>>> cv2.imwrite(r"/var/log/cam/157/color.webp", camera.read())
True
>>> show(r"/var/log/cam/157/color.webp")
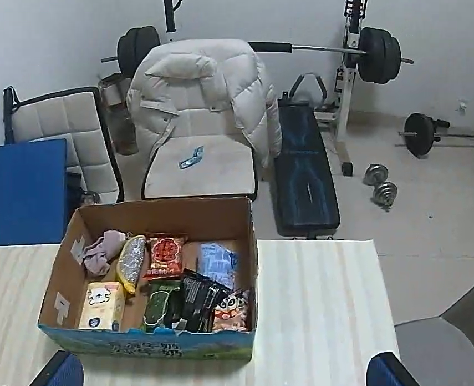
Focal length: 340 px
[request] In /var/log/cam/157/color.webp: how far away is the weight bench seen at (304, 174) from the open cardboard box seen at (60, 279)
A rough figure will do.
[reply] about 129 cm
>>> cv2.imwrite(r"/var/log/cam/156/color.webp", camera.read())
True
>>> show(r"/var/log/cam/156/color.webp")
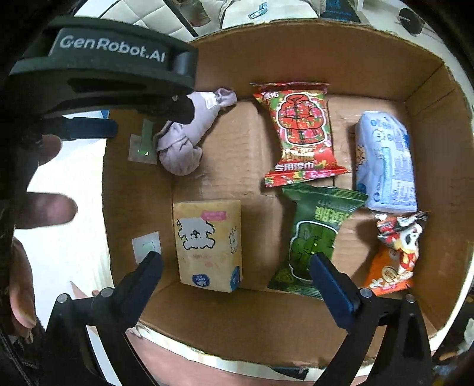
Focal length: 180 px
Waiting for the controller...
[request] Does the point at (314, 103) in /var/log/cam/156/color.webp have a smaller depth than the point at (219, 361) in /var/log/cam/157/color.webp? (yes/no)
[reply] yes
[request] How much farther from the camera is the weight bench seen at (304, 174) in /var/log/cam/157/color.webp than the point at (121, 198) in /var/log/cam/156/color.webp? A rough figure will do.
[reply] 146 cm
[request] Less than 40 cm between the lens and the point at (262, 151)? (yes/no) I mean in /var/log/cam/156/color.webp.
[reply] yes
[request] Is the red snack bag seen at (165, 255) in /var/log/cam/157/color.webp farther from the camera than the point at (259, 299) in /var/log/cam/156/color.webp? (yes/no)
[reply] yes
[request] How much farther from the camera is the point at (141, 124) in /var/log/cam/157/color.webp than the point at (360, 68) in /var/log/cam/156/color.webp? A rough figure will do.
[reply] 129 cm
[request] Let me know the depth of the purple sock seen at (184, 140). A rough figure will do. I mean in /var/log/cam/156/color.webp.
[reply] about 17 cm
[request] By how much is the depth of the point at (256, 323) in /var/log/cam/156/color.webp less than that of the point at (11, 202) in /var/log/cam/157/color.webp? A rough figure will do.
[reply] 84 cm
